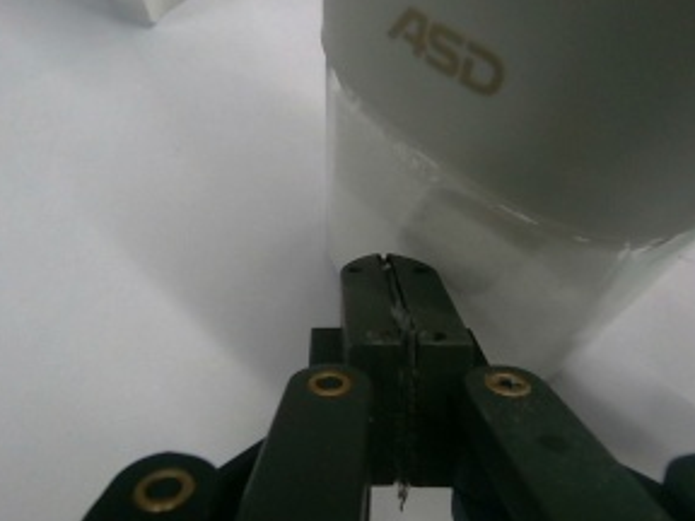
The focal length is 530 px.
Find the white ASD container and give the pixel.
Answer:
(563,138)

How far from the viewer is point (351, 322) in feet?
0.277

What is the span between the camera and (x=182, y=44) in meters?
0.201

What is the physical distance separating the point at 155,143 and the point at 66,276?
0.176 ft

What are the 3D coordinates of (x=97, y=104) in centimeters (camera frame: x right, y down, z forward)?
(-8.8, -5.5, 18.3)

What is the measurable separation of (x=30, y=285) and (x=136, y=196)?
40 mm

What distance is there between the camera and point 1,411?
0.126m

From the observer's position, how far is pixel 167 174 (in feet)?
0.548

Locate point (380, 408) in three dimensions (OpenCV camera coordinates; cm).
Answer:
(0.5, 2.3, 8.0)

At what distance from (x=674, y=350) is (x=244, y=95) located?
0.513 ft

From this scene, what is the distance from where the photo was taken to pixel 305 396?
0.069 meters

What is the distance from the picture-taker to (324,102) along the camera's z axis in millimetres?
186

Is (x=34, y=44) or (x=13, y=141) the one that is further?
(x=34, y=44)

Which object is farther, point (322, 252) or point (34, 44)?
point (34, 44)

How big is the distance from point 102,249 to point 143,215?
0.62 inches

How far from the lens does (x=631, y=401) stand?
0.132 meters

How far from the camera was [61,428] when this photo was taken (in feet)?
0.408
